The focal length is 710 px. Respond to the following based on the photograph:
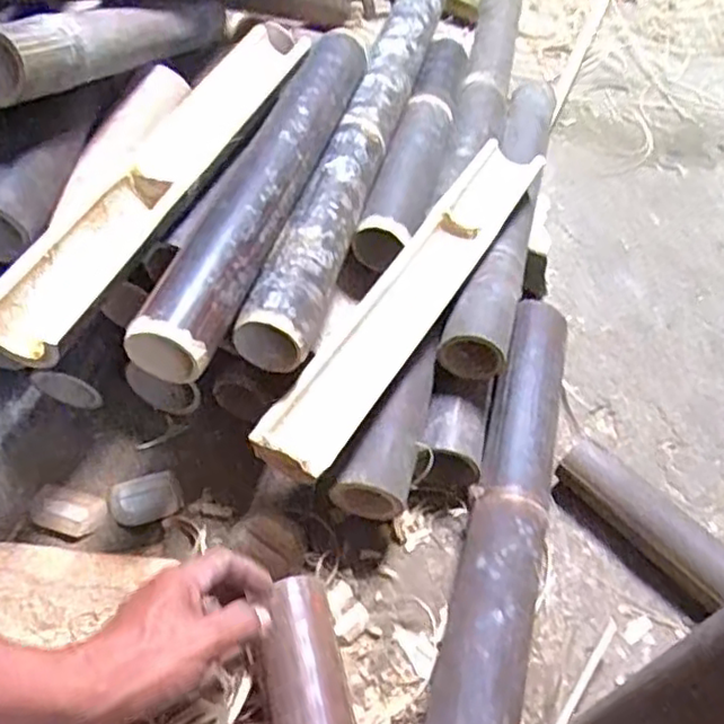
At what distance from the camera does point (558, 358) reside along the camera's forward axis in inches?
29.05

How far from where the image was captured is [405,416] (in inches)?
24.57

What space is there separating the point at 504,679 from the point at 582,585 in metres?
0.153

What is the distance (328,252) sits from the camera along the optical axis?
2.024 ft

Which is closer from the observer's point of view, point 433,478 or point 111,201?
point 111,201

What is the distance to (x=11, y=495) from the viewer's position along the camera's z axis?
628 mm

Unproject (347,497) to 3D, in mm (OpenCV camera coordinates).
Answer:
(-12, 115, 603)

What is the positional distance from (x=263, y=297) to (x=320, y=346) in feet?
0.263

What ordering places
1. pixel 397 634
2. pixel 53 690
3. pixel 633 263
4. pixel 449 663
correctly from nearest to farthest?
pixel 53 690 < pixel 449 663 < pixel 397 634 < pixel 633 263

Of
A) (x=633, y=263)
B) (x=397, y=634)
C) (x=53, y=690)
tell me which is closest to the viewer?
(x=53, y=690)

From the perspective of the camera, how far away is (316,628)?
0.517 metres

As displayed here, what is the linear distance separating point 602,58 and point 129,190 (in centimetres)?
97.5

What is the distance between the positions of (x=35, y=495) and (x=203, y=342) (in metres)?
0.243

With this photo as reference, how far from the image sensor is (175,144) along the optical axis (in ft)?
2.305

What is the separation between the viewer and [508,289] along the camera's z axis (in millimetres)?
701

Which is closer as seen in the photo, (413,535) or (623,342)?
(413,535)

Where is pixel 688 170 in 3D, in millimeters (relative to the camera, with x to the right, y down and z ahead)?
(483, -283, 1056)

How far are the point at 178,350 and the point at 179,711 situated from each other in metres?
0.268

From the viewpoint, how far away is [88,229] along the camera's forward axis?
57.9 cm

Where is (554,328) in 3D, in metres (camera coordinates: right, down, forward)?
(0.206, -0.036, 0.765)

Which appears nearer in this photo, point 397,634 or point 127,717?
point 127,717

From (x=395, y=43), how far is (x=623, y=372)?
460 millimetres

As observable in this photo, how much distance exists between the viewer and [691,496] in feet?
2.281
